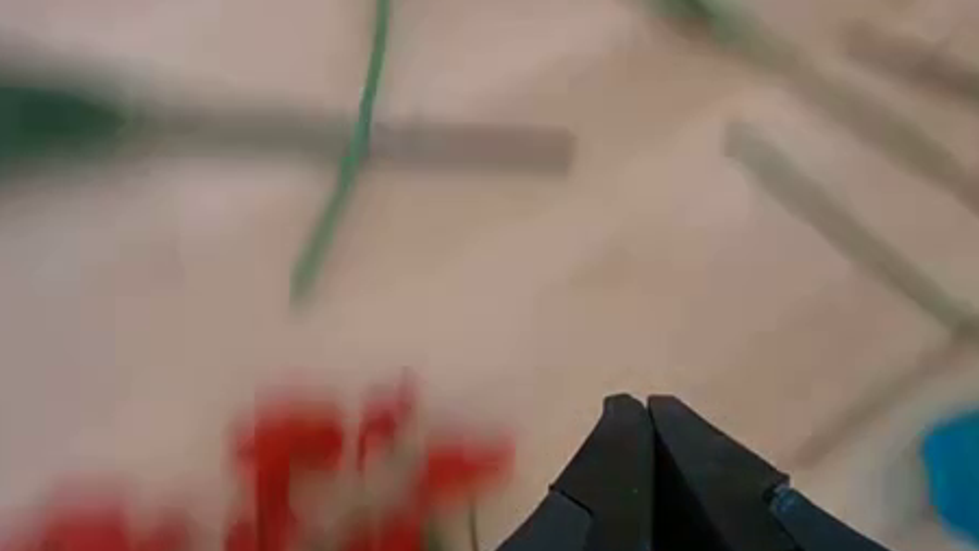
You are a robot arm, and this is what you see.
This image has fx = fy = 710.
<question>Lateral offset, tool tip to the green stem at (753, 151), in centimeters? Round it. Count right as positive.</question>
<answer>7</answer>
<question>Teleop check — nudging the hand 31 cm forward, would it still be short of the green stem at (753, 151)?</question>
<answer>No.</answer>
